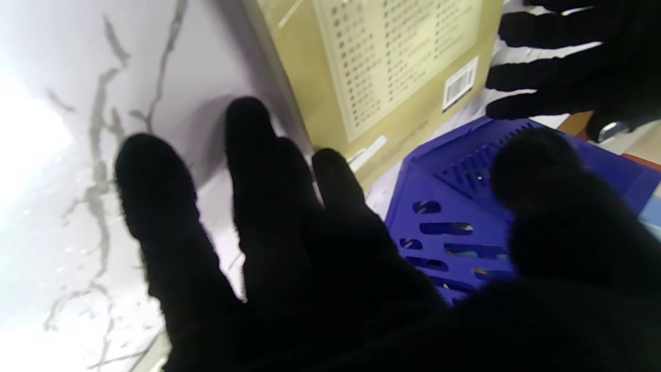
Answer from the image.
- The surface at <374, 155> or the surface at <152, 92>: which one is nearer the camera?
[A] the surface at <374, 155>
[B] the surface at <152, 92>
- B
- Is the surface at <78, 229> more distant from the camera than 7 centimetres?
[A] Yes
[B] No
- A
- Report the depth value at the surface at <213, 154>.
[A] 11.4 centimetres
[B] 5.2 centimetres
- A
- Does the surface at <357, 73> sit beyond the 9 centimetres mark from the camera?
[A] Yes
[B] No
- A
